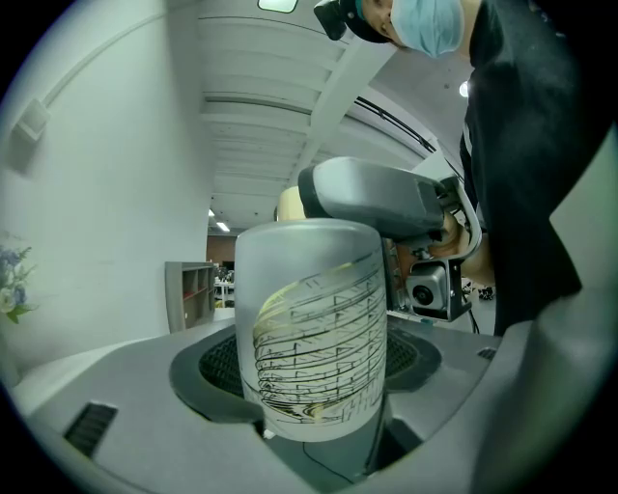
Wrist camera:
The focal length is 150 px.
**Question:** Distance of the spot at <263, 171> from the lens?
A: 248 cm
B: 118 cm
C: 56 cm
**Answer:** A

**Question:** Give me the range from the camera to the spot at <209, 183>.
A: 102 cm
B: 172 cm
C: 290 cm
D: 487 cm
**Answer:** B

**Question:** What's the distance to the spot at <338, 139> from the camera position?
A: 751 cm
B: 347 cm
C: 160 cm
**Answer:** C

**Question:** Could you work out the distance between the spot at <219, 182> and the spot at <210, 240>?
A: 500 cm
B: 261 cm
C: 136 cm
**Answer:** B

